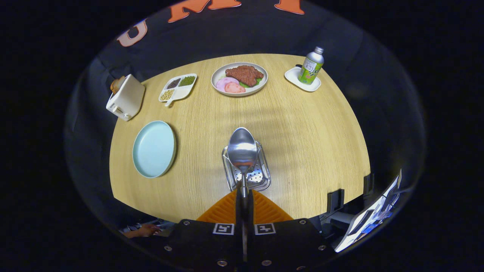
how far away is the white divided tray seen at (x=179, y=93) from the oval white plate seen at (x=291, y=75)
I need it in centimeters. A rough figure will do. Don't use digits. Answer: Forty-five centimetres.
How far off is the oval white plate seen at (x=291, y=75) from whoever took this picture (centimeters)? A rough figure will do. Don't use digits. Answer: Forty centimetres.
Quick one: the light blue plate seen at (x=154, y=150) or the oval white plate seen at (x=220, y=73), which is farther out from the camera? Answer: The oval white plate.
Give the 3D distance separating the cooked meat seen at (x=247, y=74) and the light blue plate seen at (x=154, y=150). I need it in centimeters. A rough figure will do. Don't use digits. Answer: Forty-three centimetres.
